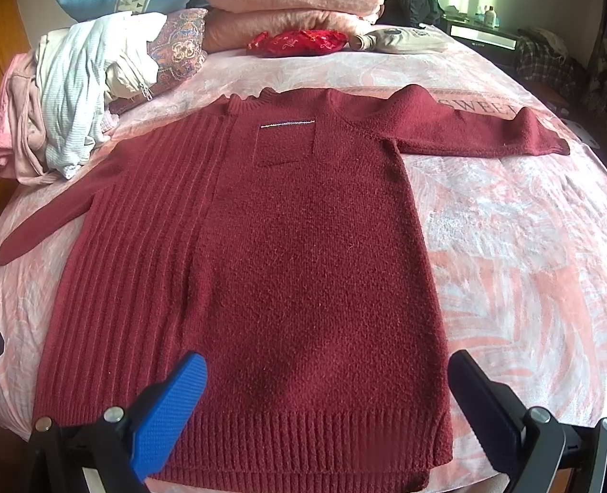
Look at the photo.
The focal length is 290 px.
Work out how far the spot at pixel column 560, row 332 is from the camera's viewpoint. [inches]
Its depth is about 7.8 inches.
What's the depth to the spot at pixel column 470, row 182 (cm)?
Somewhere near 32.7 centimetres.
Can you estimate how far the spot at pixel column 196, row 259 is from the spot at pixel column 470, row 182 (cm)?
I'd say 34.2 centimetres.
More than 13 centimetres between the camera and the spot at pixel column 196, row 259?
Yes.
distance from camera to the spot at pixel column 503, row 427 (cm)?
Roughly 5.7 centimetres.
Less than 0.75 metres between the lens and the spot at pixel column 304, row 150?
Yes.
